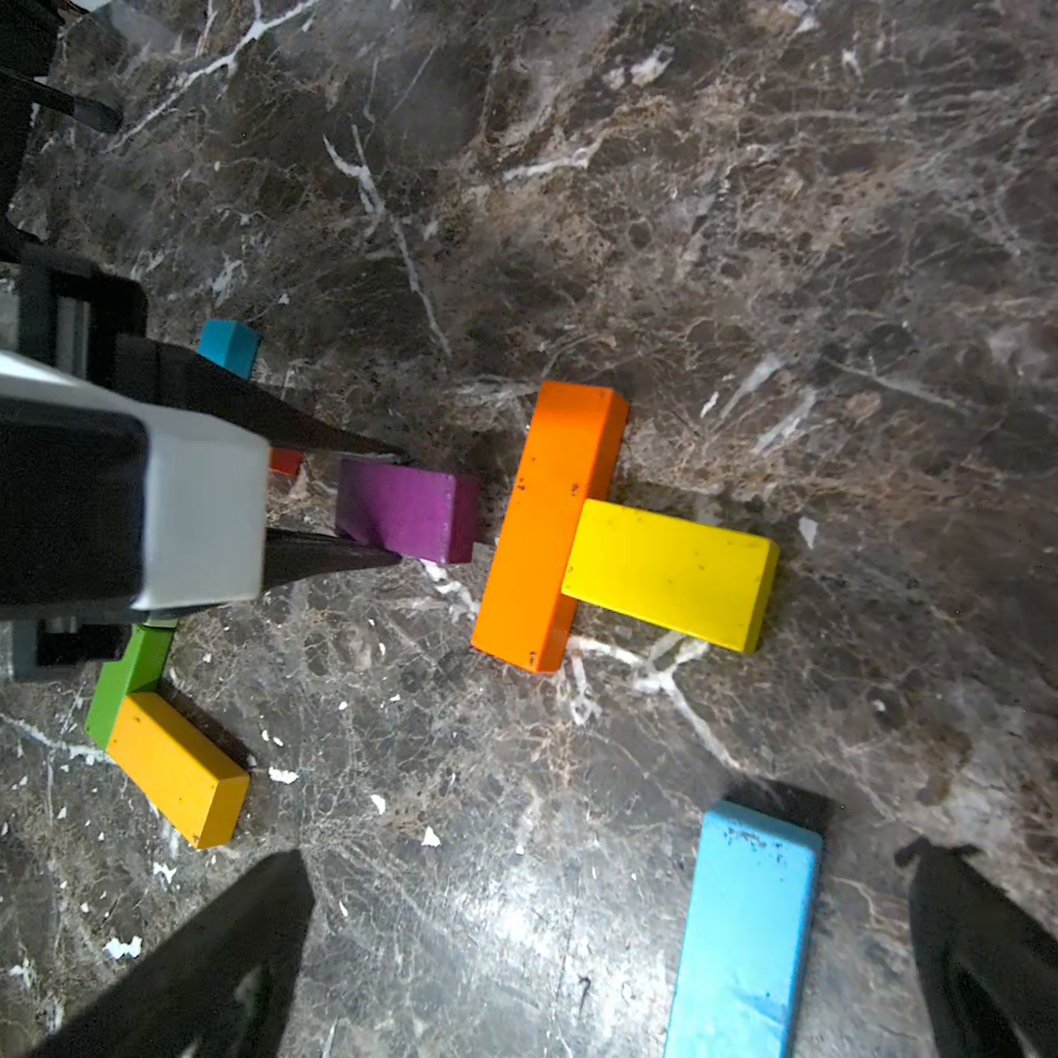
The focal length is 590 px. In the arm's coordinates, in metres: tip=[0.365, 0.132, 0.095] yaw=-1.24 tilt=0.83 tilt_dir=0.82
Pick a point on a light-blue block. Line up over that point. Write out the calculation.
Light-blue block: pixel (760, 857)
Spot straight below the gripper: (720, 814)
Offset right in the picture ≈ 0.010 m
Offset up in the picture ≈ -0.009 m
Picture right, in the arm's axes = (cos(yaw), sin(yaw)) = (cos(-1.24), sin(-1.24)) = (0.325, -0.946)
Picture up, in the arm's axes = (-sin(yaw), cos(yaw)) = (0.946, 0.325)
Move = offset right · picture right + offset up · picture up = 0.010 · (0.325, -0.946) + (-0.009) · (0.946, 0.325) = (-0.005, -0.012) m
Target = tip + move = (0.365, 0.132) + (-0.005, -0.012) = (0.360, 0.120) m
Length of the move = √((-0.005)² + (-0.012)²) = 0.013 m
Lined up already (within 0.02 m)? 0.013 < 0.02, so yes
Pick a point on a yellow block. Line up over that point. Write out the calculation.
Yellow block: pixel (684, 575)
Spot straight below the gripper: (720, 814)
Offset right in the picture ≈ -0.007 m
Offset up in the picture ≈ 0.060 m
Picture right, in the arm's axes = (cos(yaw), sin(yaw)) = (cos(-1.24), sin(-1.24)) = (0.325, -0.946)
Picture up, in the arm's axes = (-sin(yaw), cos(yaw)) = (0.946, 0.325)
Move = offset right · picture right + offset up · picture up = -0.007 · (0.325, -0.946) + 0.060 · (0.946, 0.325) = (0.054, 0.026) m
Target = tip + move = (0.365, 0.132) + (0.054, 0.026) = (0.419, 0.158) m
Length of the move = √(0.054² + 0.026²) = 0.060 m
Lined up already (within 0.02 m)? 0.060 ≥ 0.02, so no
